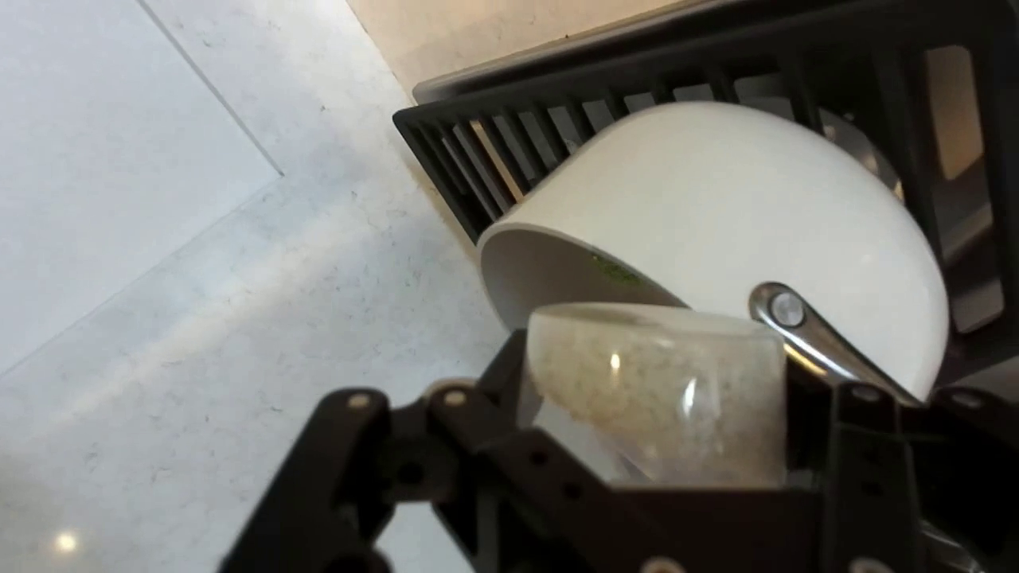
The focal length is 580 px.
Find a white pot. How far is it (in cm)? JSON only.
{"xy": [709, 196], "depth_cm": 21.6}
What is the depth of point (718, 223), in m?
0.21
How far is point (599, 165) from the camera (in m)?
0.25
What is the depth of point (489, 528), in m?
0.10
